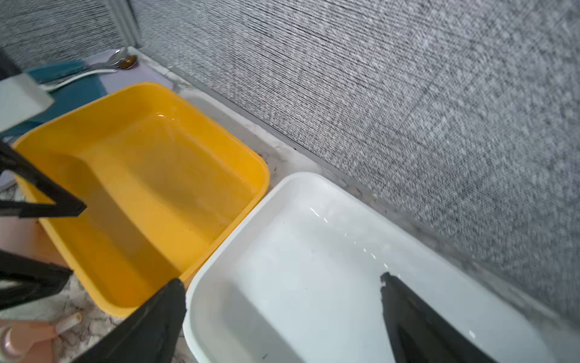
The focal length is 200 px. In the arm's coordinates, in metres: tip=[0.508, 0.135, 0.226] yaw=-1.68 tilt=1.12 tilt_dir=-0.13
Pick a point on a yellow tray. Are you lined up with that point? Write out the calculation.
Yellow tray: at (170, 182)
Going straight down, the gripper lands at: (274, 325)
Error right in the image ≈ -0.200 m
Error up in the image ≈ 0.198 m
Image right, in the arm's axes = (cos(yaw), sin(yaw)) = (cos(-1.68), sin(-1.68)) = (-0.109, -0.994)
Image up, in the arm's axes = (-sin(yaw), cos(yaw)) = (0.994, -0.109)
Move = error right * image right + error up * image up = -0.200 * (-0.109, -0.994) + 0.198 * (0.994, -0.109) = (0.219, 0.177) m
New position = tip + move = (0.508, 0.135) + (0.219, 0.177) = (0.727, 0.312) m
Length of the move = sqrt(0.219^2 + 0.177^2) = 0.282 m
Lined up (within 0.02 m)? 0.282 >= 0.02, so no
